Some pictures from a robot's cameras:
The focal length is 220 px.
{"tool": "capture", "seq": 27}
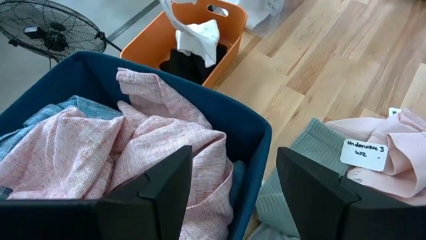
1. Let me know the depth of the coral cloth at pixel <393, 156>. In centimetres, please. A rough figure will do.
27
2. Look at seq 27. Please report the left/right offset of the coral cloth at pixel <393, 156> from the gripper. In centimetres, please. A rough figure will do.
right by 22
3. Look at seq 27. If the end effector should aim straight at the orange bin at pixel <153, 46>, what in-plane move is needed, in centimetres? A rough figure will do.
left by 12 / up by 5
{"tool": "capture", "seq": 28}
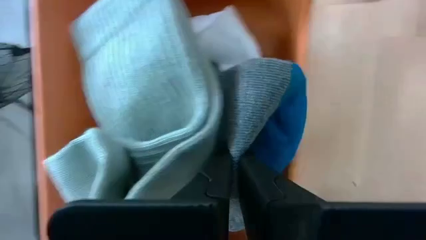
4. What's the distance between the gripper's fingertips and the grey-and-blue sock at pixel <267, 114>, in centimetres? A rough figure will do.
3
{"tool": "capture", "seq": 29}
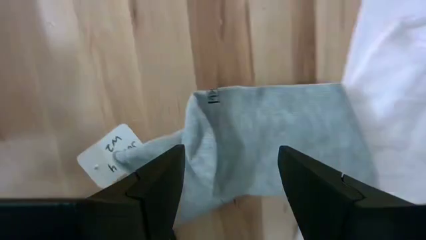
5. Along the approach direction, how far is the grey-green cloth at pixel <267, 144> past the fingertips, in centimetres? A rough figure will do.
4
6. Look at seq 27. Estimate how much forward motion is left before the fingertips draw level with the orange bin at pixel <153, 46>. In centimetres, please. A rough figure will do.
32
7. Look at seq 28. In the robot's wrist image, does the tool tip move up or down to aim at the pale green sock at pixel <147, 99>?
up
